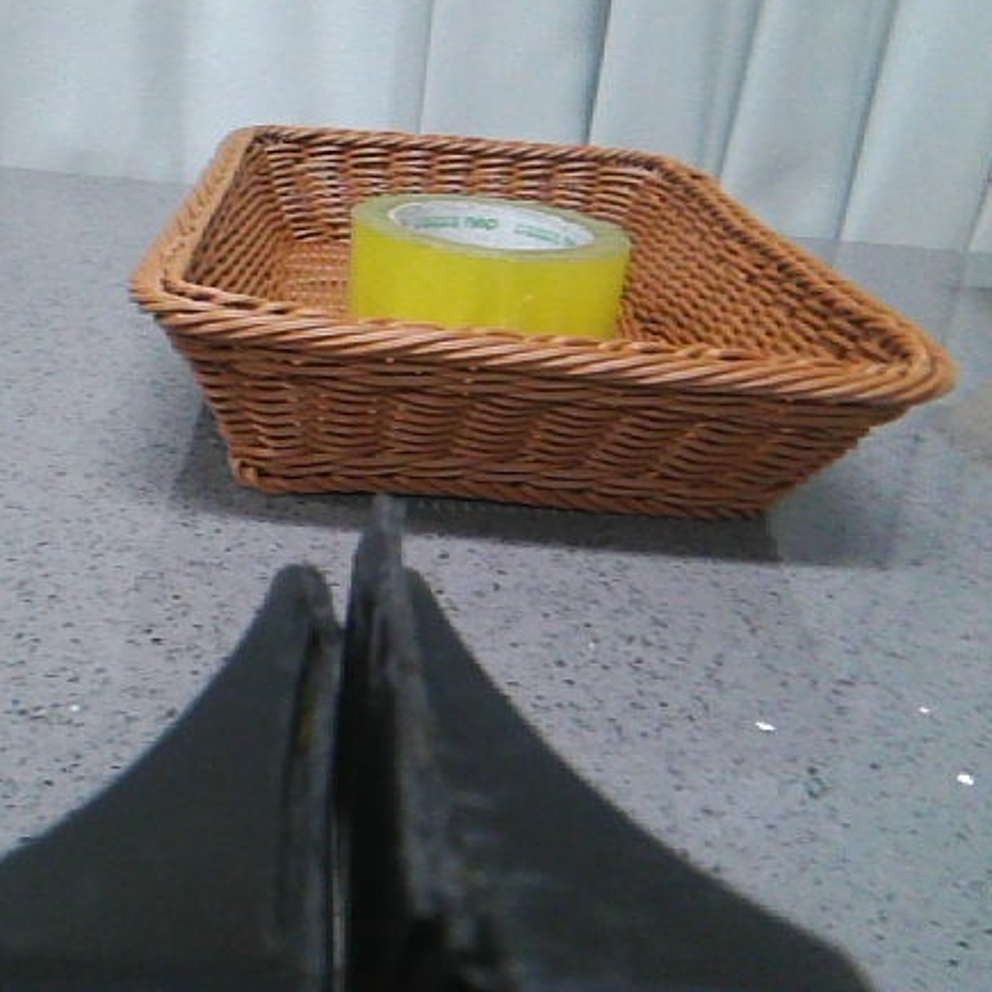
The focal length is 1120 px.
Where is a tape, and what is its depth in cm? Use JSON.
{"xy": [457, 261], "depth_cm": 39.9}
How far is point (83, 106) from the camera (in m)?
0.75
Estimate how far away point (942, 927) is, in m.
0.21
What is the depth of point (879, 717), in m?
0.27
